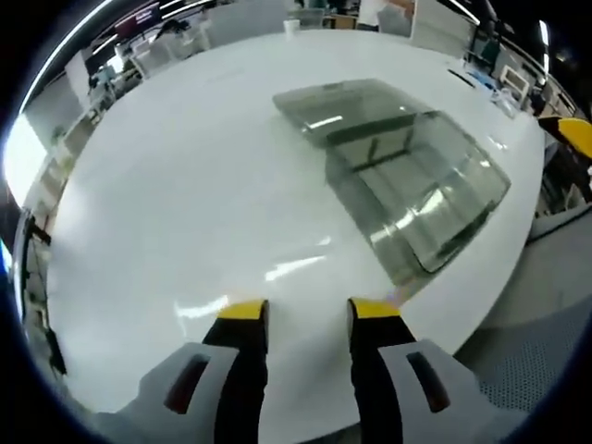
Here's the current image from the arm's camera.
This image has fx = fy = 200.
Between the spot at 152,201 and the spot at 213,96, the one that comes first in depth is the spot at 152,201.
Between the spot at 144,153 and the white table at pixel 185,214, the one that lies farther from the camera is the spot at 144,153.
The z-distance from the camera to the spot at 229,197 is 17.3 cm.
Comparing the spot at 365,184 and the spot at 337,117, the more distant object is the spot at 337,117.
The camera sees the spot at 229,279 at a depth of 13.6 cm.
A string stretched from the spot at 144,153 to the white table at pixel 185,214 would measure 18.0 cm.
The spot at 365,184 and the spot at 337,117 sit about 10.1 cm from each other.
